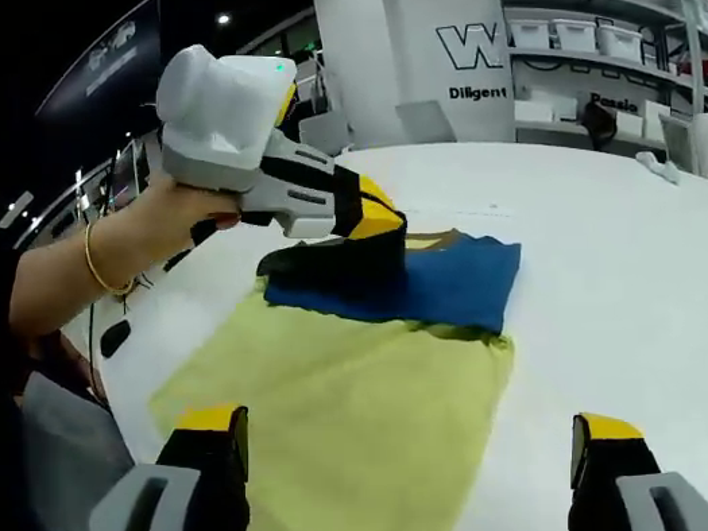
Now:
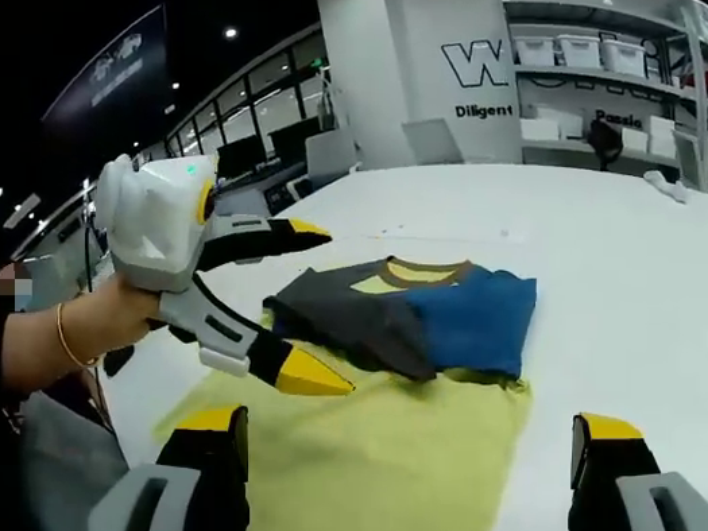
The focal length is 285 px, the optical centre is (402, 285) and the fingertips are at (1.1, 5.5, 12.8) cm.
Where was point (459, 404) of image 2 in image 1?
[442, 359]
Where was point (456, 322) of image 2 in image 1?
[441, 283]
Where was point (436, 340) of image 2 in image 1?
[421, 299]
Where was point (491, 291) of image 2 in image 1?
[476, 256]
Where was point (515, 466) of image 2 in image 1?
[497, 419]
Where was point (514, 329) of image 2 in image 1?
[497, 290]
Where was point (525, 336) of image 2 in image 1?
[508, 296]
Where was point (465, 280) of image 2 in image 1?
[451, 247]
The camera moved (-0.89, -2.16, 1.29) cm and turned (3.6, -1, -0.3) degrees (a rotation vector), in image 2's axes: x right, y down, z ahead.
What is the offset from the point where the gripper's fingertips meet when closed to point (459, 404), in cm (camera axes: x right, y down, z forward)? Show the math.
In image 1: (442, 359)
Lens distortion: too large to triangulate
Estimated depth ≈ 22.2 cm
Right of the camera ≈ 4.8 cm
Down from the camera ≈ 10.1 cm
Offset = (right, down, depth) - fingertips = (4.8, 10.1, 22.2) - (1.1, 5.5, 12.8) = (3.7, 4.6, 9.4) cm
Between the fingers? no
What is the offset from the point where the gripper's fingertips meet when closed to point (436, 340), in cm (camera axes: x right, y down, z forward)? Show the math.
In image 1: (421, 299)
Lens distortion: small
With the camera's turn undone = (421, 299) rotated by (-3.6, 1, 0.3) degrees = (426, 317)
Disparity in y = 317 - 340 = -23 px
Pixels from centre = 317 - 285 = 32 px
Depth = (focal length · move down - pixels from centre · move ahead) / disparity = (285 · (-2.16) - 32 · 1.29) / (-23) = (-615.6 - 41.28) / (-23) = -656.88 / (-23) = 28.6 cm
Right of the camera = (x - centre x) · depth / focal length = (436 - 402) · 28.6 / 285 = 3.4 cm
Down from the camera = (y - centre y) · depth / focal length = (340 - 285) · 28.6 / 285 = 5.5 cm
Offset = (right, down, depth) - fingertips = (3.4, 5.5, 28.6) - (1.1, 5.5, 12.8) = (2.3, 0.0, 15.8) cm
Between the fingers? no
